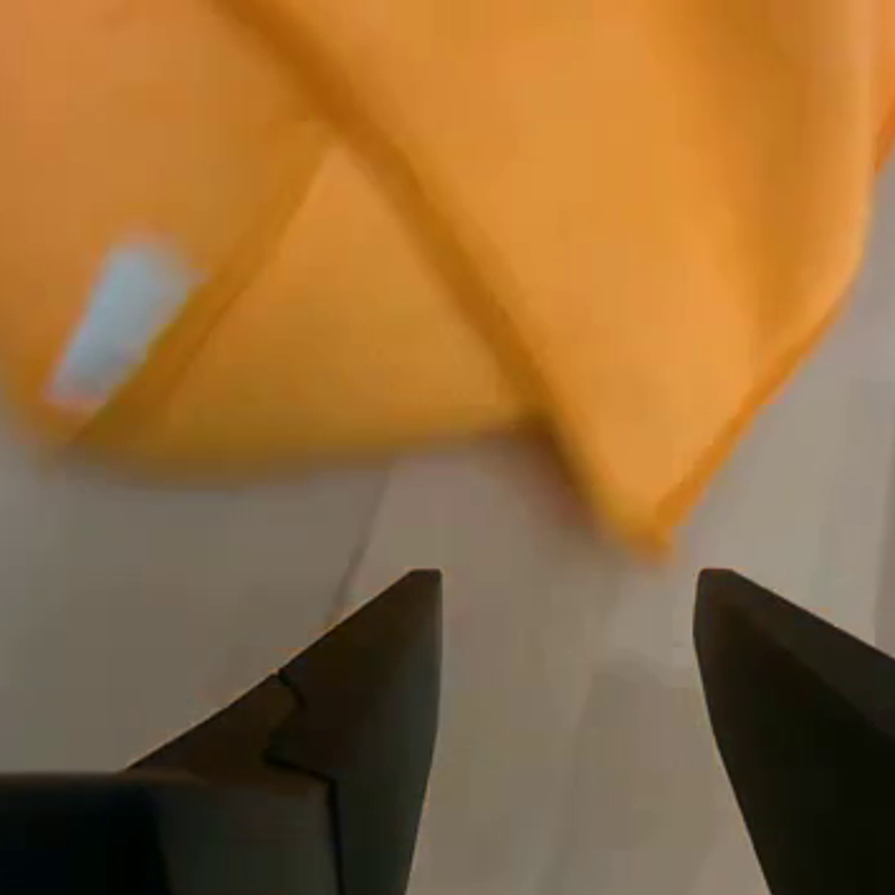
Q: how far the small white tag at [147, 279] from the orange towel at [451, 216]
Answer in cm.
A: 4.5 cm
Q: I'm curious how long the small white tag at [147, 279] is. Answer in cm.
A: 2.5 cm
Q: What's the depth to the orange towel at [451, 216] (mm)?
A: 128 mm
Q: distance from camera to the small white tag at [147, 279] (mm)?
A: 109 mm
